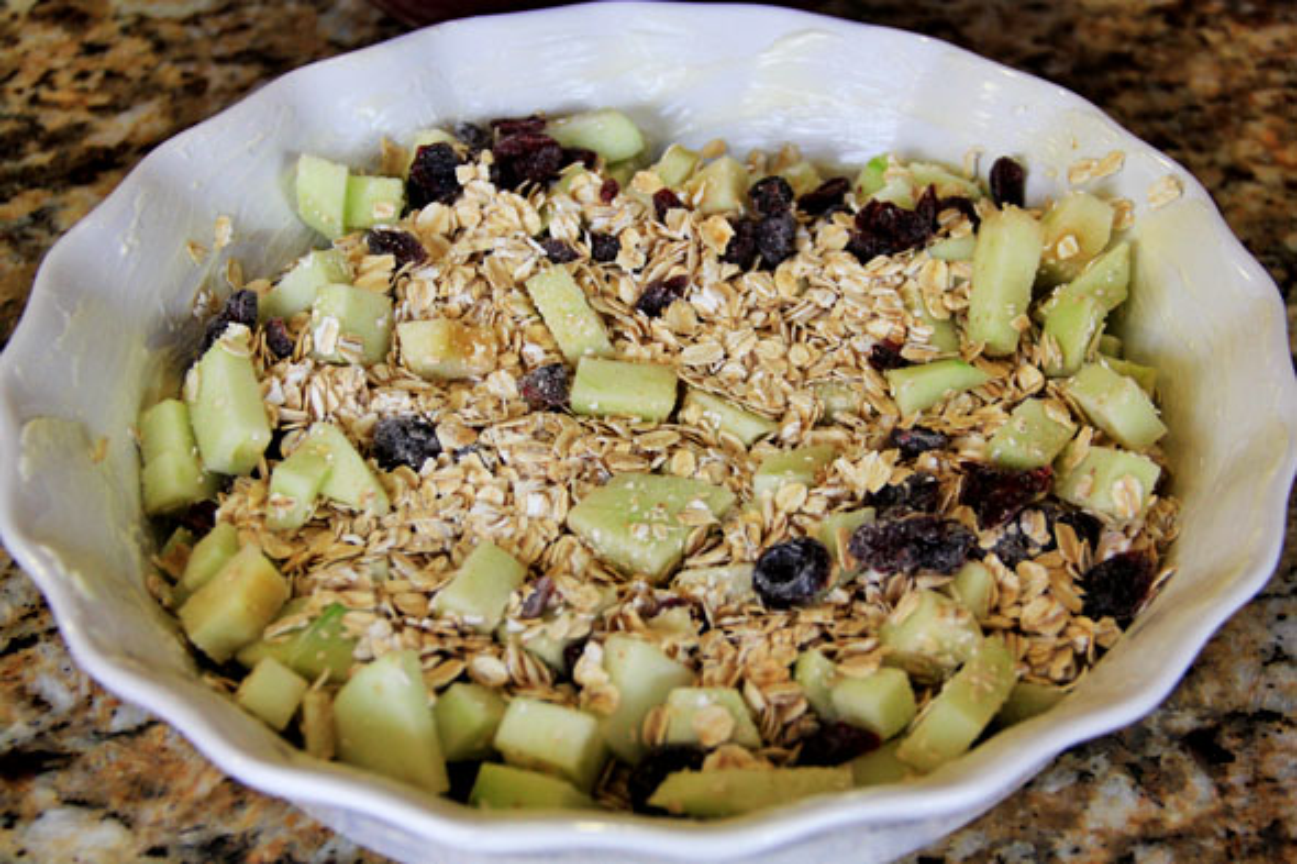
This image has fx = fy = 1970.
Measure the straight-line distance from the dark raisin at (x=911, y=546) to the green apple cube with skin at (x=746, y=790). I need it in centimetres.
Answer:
Estimated: 6.8 cm.
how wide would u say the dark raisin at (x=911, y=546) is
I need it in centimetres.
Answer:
Somewhere near 1.1 cm.
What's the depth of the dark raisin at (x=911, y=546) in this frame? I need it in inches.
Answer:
The dark raisin at (x=911, y=546) sits about 15.8 in away.
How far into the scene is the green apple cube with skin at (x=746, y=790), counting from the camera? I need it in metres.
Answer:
Depth: 0.362 m.
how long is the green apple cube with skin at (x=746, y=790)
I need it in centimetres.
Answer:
Roughly 3.7 cm.
